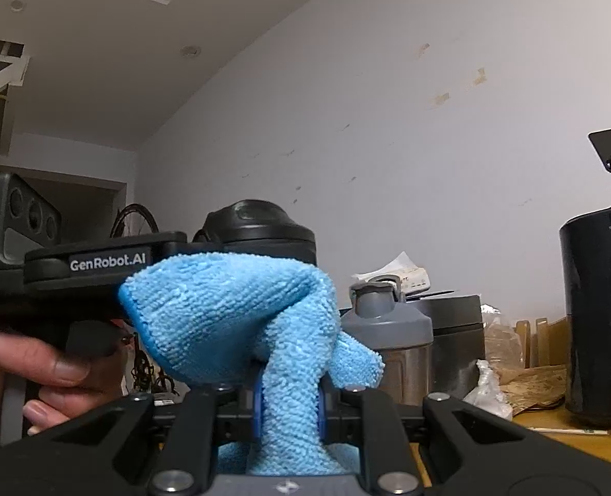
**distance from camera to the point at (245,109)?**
1737 mm

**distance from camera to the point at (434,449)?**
75 mm

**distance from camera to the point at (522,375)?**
629 mm

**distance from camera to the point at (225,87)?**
1907 mm

